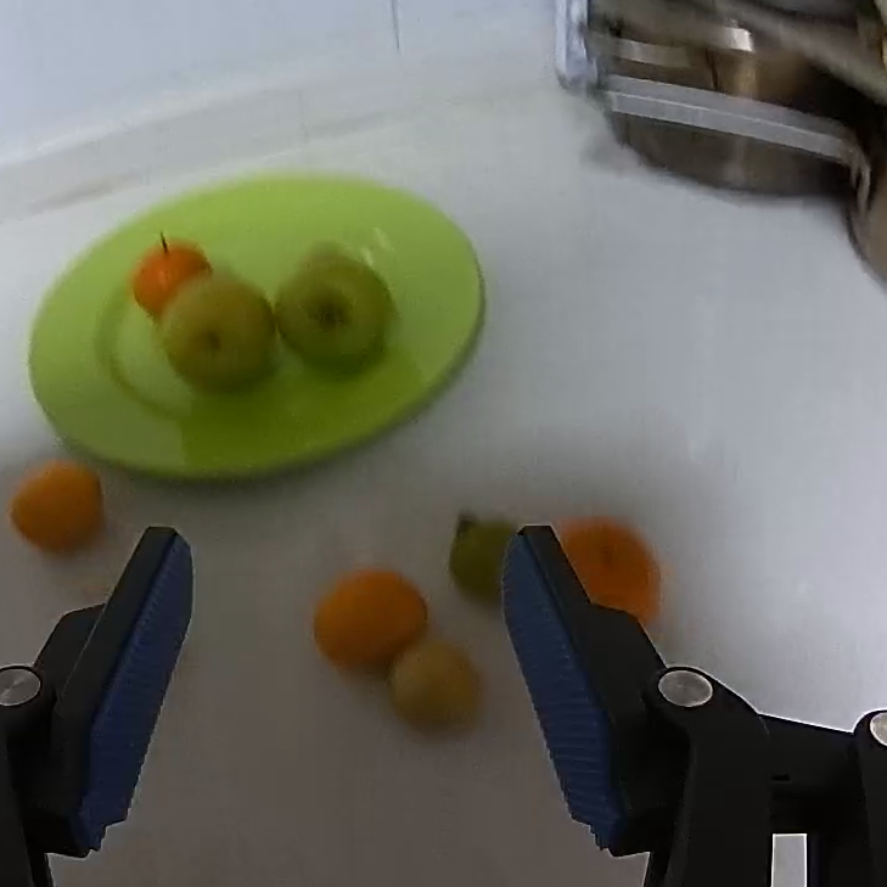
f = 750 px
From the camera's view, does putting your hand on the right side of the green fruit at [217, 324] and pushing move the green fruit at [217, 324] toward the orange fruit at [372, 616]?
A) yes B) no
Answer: B
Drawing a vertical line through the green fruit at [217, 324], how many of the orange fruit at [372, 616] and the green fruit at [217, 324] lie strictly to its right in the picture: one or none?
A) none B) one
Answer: B
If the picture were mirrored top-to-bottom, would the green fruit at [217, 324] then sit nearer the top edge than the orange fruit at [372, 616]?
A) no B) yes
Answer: A
